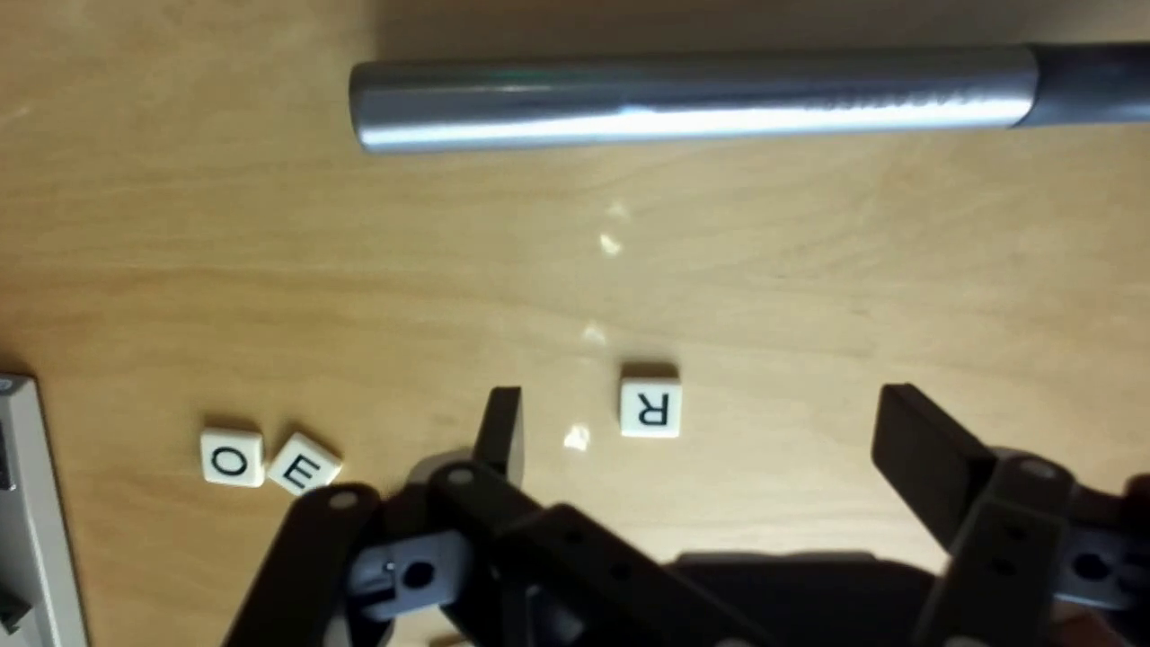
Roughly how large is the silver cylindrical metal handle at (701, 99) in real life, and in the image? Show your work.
Real span ≈ 15.5 cm
Edge pixels: (351, 108), (1035, 91)
Span in pixels = √((1035 - 351)² + (108 - 91)²) = 684 px
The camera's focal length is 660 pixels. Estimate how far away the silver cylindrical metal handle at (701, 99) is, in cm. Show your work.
Depth = focal length · real span / span in pixels = 660 · 15.5 / 684 = 15.0 cm
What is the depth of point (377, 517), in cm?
10.7
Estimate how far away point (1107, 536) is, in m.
0.111
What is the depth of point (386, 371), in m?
0.203
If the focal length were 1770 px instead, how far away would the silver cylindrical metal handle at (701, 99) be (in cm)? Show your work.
Depth = focal length · real span / span in pixels = 1770 · 15.5 / 684 = 40.1 cm
